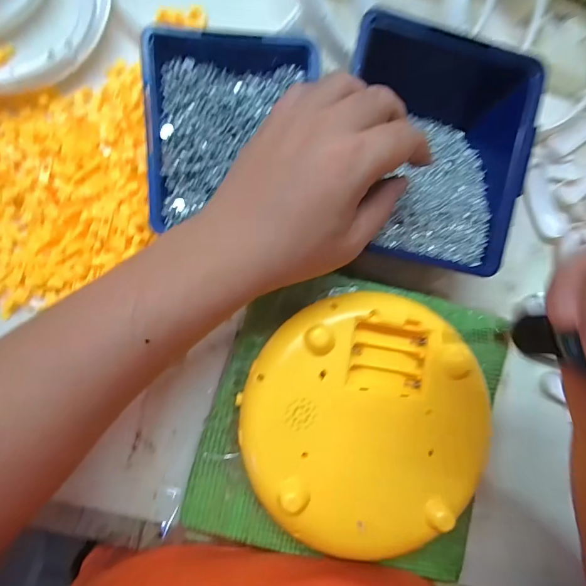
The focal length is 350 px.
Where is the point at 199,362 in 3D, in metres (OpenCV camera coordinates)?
(-0.074, 0.056, 0.282)

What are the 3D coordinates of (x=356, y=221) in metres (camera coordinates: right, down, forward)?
(0.036, -0.040, 0.200)

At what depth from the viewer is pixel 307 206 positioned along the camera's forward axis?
17.9cm

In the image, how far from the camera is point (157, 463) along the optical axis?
27.0 centimetres

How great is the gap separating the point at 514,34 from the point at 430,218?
214 millimetres

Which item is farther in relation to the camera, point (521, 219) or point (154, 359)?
point (521, 219)

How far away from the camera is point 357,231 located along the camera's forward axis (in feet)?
0.67

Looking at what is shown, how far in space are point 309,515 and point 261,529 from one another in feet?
0.18

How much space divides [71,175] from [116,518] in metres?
0.26

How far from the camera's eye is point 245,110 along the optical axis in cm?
26.5

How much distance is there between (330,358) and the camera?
24.2cm

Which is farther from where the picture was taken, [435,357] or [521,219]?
[521,219]

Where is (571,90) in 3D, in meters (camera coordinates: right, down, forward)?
(0.267, -0.194, 0.340)

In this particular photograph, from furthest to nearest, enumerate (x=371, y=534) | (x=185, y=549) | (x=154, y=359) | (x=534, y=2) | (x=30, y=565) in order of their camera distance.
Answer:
(x=30, y=565) → (x=534, y=2) → (x=185, y=549) → (x=371, y=534) → (x=154, y=359)

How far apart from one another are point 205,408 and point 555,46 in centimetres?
46.1

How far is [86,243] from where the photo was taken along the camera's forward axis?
266 mm

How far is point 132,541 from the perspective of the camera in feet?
0.87

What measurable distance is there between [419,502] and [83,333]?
0.765 feet

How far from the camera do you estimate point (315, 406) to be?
0.777ft

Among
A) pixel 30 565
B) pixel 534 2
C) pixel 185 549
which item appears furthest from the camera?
pixel 30 565

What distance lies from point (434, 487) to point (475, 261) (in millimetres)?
166

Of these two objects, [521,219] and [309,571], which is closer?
[309,571]

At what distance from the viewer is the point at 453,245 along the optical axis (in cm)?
27.2
